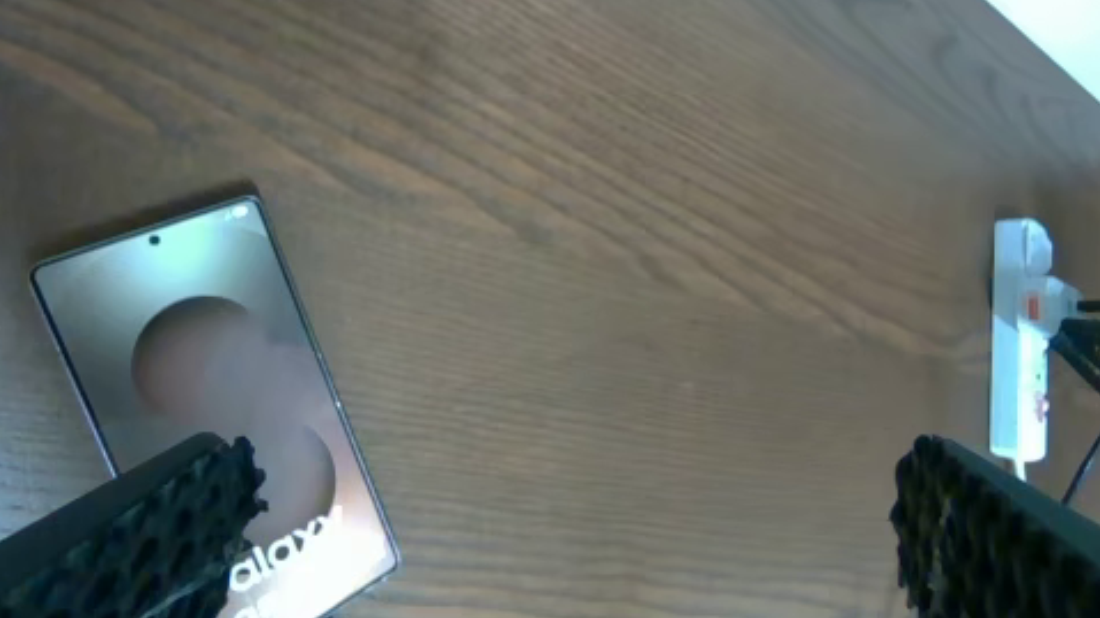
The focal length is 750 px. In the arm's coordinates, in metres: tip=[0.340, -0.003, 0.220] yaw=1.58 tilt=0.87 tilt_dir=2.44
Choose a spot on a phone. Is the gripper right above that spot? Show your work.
Phone: pixel (171, 306)
Where the gripper would land: (199, 383)
Gap right in the image ≈ -0.011 m
Gap up in the image ≈ 0.027 m
Image right, in the arm's axes = (cos(yaw), sin(yaw)) = (cos(1.58), sin(1.58)) = (-0.009, 1.000)
Image up, in the arm's axes = (-sin(yaw), cos(yaw)) = (-1.000, -0.009)
Move = gap right * image right + gap up * image up = -0.011 * (-0.009, 1.000) + 0.027 * (-1.000, -0.009) = (-0.027, -0.011) m
Goal = tip + move = (0.340, -0.003) + (-0.027, -0.011) = (0.313, -0.014) m
Distance to move = sqrt((-0.027)^2 + (-0.011)^2) = 0.029 m
Lined up (within 0.02 m)? 0.029 >= 0.02, so no
